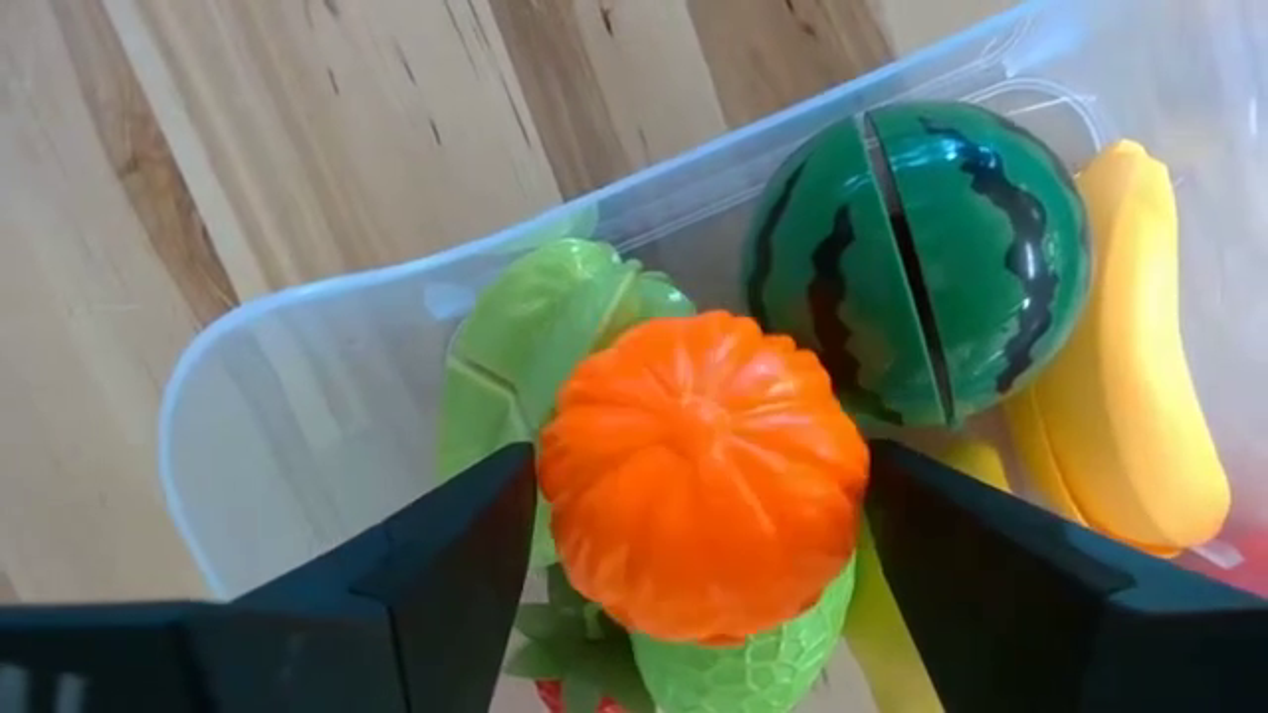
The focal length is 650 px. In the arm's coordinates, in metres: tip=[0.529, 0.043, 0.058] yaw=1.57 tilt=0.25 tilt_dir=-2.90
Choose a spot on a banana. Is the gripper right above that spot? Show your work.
Banana: pixel (1120, 357)
Going straight down, the gripper lands at: (703, 468)
Offset right in the picture: about 0.085 m
Offset up in the picture: about 0.017 m
Picture right, in the arm's axes = (cos(yaw), sin(yaw)) = (cos(1.57), sin(1.57)) = (0.001, 1.000)
Picture up, in the arm's axes = (-sin(yaw), cos(yaw)) = (-1.000, 0.001)
Move = offset right * picture right + offset up * picture up = 0.085 * (0.001, 1.000) + 0.017 * (-1.000, 0.001) = (-0.017, 0.085) m
Goal = tip + move = (0.529, 0.043) + (-0.017, 0.085) = (0.512, 0.128) m
Distance to move = sqrt((-0.017)^2 + 0.085^2) = 0.087 m
Lined up (within 0.02 m)? 0.087 >= 0.02, so no
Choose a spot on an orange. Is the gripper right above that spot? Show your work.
Orange: pixel (704, 486)
Going straight down, the gripper lands at: (703, 468)
Offset right in the picture: about -0.001 m
Offset up in the picture: about 0.004 m
Picture right, in the arm's axes = (cos(yaw), sin(yaw)) = (cos(1.57), sin(1.57)) = (0.001, 1.000)
Picture up, in the arm's axes = (-sin(yaw), cos(yaw)) = (-1.000, 0.001)
Move = offset right * picture right + offset up * picture up = -0.001 * (0.001, 1.000) + 0.004 * (-1.000, 0.001) = (-0.004, -0.001) m
Goal = tip + move = (0.529, 0.043) + (-0.004, -0.001) = (0.525, 0.042) m
Distance to move = sqrt((-0.004)^2 + (-0.001)^2) = 0.004 m
Lined up (within 0.02 m)? 0.004 < 0.02, so yes
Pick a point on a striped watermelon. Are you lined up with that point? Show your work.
Striped watermelon: pixel (924, 238)
Going straight down, the gripper lands at: (703, 468)
Offset right in the picture: about 0.035 m
Offset up in the picture: about 0.039 m
Picture right, in the arm's axes = (cos(yaw), sin(yaw)) = (cos(1.57), sin(1.57)) = (0.001, 1.000)
Picture up, in the arm's axes = (-sin(yaw), cos(yaw)) = (-1.000, 0.001)
Move = offset right * picture right + offset up * picture up = 0.035 * (0.001, 1.000) + 0.039 * (-1.000, 0.001) = (-0.039, 0.035) m
Goal = tip + move = (0.529, 0.043) + (-0.039, 0.035) = (0.490, 0.078) m
Distance to move = sqrt((-0.039)^2 + 0.035^2) = 0.052 m
Lined up (within 0.02 m)? 0.052 >= 0.02, so no
